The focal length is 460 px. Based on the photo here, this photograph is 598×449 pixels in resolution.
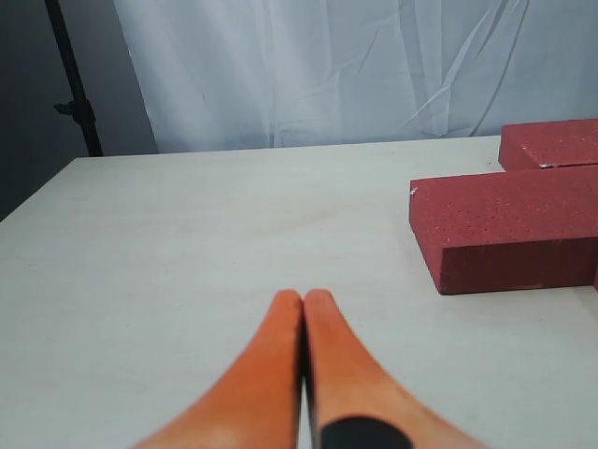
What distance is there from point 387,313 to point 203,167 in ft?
1.232

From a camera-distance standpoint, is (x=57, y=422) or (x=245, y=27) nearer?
(x=57, y=422)

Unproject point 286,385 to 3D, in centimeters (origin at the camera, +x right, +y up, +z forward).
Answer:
(-0.2, -2.9, 7.5)

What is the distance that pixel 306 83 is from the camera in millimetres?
684

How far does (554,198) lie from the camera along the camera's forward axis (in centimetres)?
40.9

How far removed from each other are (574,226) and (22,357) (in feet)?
1.472

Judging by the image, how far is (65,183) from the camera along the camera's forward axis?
2.122 ft

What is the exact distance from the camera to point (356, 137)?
715 mm

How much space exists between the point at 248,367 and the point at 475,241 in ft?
1.054

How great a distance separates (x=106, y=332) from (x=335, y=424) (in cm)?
36.6

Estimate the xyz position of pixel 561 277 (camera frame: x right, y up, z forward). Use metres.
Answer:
(0.214, -0.060, 0.377)

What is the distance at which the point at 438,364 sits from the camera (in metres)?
0.326

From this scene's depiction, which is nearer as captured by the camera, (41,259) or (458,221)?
(458,221)

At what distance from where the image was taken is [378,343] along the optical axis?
1.137 ft

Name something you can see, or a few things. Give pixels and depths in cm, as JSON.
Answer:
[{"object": "brick", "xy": [509, 225], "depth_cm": 38.0}, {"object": "dark stand pole", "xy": [74, 84], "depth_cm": 71.1}]

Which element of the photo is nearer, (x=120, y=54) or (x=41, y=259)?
(x=41, y=259)

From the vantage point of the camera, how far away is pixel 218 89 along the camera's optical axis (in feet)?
2.307

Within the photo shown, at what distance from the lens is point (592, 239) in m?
0.358
